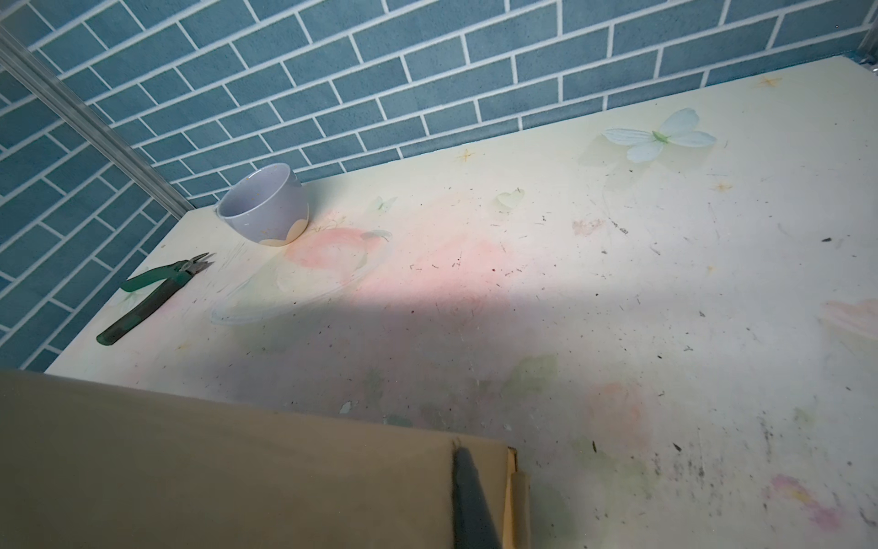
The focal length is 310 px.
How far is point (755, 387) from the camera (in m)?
0.205
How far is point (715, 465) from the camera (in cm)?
18.8
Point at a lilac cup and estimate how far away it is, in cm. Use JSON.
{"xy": [265, 209], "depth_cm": 41.9}
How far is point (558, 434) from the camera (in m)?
0.222
